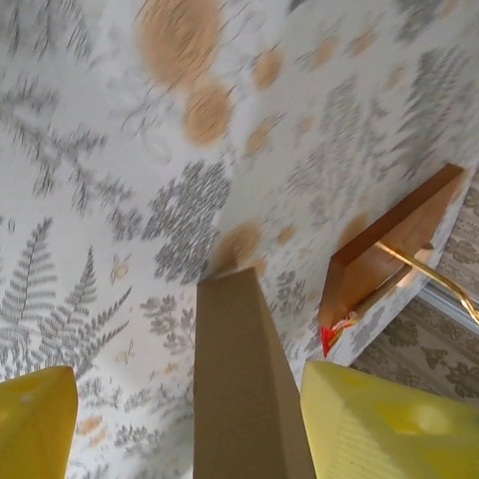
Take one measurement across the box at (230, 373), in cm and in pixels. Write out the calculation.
Actual size ≈ 5.0 cm
Edge pixels: (194, 373), (291, 373)
Apparent size = 291 - 194 = 97 px
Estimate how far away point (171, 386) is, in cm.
32.0
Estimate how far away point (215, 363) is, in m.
0.201
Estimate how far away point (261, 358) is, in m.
0.193
